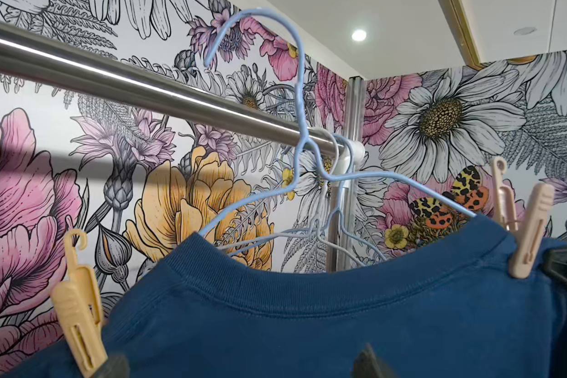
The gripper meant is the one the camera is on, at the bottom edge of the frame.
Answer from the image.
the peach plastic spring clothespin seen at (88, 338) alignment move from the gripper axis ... left 3.5 in, then down 2.2 in
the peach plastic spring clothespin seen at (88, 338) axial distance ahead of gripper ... 2.3 in
